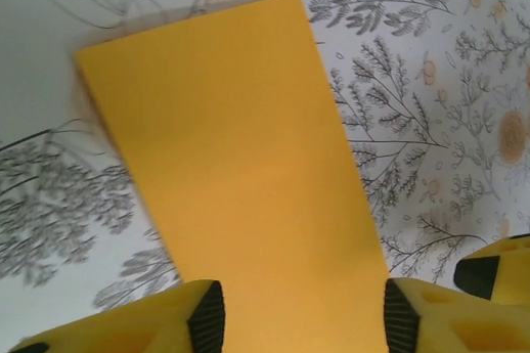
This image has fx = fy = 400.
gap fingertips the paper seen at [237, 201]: 7.3 centimetres
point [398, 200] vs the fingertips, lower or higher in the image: higher
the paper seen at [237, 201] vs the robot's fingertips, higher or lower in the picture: higher
